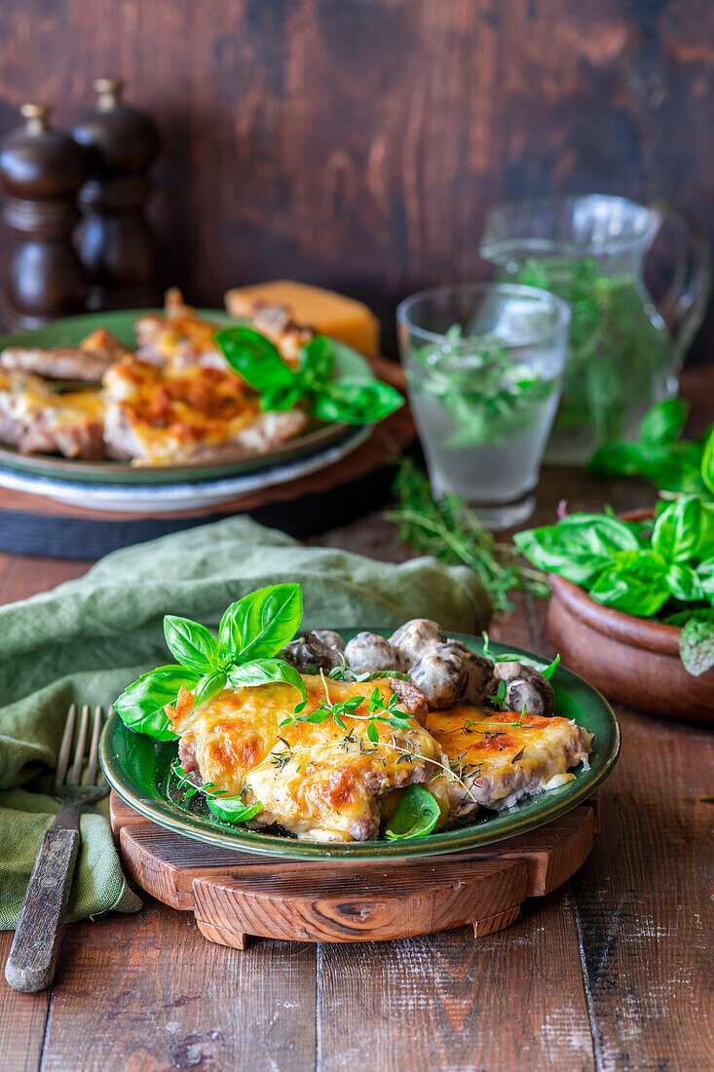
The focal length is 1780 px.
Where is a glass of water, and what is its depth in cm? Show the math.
Position in the image: (485, 390)
Endpoints: (478, 283), (491, 527)
Size in the image = √((491 - 478)² + (527 - 283)²) = 244 px
True size ≈ 15.2 cm
Depth = focal length × true size / size in the image = 1780 × 15.2 / 244 = 110.9 cm
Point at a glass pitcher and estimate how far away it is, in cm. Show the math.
Position in the image: (605, 306)
Endpoints: (579, 196), (635, 437)
Size in the image = √((635 - 579)² + (437 - 196)²) = 247 px
True size ≈ 16.8 cm
Depth = focal length × true size / size in the image = 1780 × 16.8 / 247 = 121.1 cm
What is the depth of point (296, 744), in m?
0.77
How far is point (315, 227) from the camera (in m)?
1.48
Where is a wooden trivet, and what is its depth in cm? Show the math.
Position in the image: (351, 882)
Endpoints: (136, 882), (586, 857)
Size in the image = √((586 - 136)² + (882 - 857)²) = 451 px
True size ≈ 19.6 cm
Depth = focal length × true size / size in the image = 1780 × 19.6 / 451 = 77.4 cm
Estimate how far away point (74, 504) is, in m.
1.11
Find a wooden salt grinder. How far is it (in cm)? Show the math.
Position in the image: (117, 203)
Endpoints: (113, 78), (121, 308)
Size in the image = √((121 - 113)² + (308 - 78)²) = 230 px
True size ≈ 17.9 cm
Depth = focal length × true size / size in the image = 1780 × 17.9 / 230 = 138.5 cm
